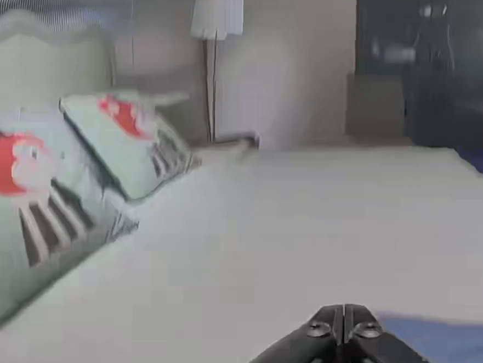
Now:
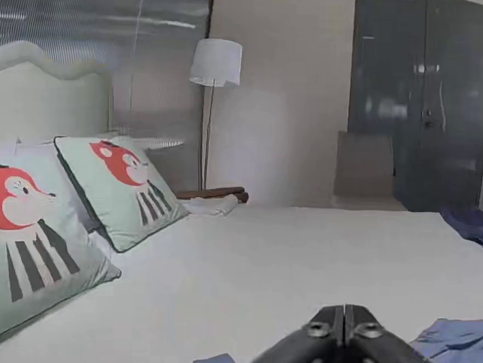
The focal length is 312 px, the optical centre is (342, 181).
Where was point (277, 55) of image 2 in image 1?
[279, 2]
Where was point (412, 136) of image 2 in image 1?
[421, 78]
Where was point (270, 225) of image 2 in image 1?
[284, 168]
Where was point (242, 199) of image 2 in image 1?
[253, 145]
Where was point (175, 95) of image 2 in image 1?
[177, 47]
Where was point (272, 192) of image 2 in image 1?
[283, 135]
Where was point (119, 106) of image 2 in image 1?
[121, 64]
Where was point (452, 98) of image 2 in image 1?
[461, 39]
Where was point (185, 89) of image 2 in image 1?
[187, 41]
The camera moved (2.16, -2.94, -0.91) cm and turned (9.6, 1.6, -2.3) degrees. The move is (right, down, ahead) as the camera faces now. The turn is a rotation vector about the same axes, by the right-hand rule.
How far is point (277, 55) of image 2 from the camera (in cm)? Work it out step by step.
In image 1: (279, 2)
Lens distortion: too large to triangulate
Estimated depth ≈ 267.6 cm
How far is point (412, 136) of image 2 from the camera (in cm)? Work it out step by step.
In image 1: (421, 78)
Lens distortion: too large to triangulate
Estimated depth ≈ 292.7 cm
